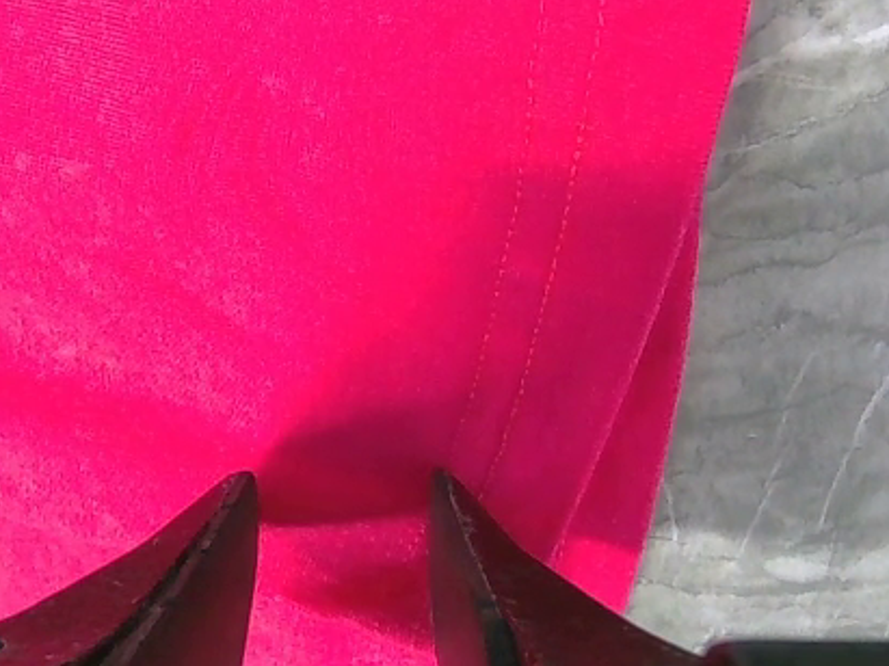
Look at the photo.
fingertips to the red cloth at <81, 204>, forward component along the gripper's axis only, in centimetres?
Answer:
1.8 centimetres
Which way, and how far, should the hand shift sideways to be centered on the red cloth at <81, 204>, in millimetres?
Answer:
37 millimetres left
